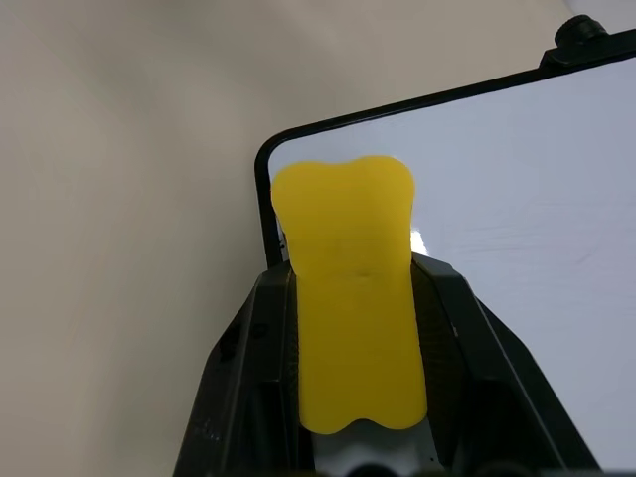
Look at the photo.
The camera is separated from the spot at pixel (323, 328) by 8.2 cm.
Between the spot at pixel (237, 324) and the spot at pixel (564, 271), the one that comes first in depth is the spot at pixel (237, 324).
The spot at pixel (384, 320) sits 8.2 cm from the camera.
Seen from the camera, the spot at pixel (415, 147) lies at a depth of 11.8 cm.
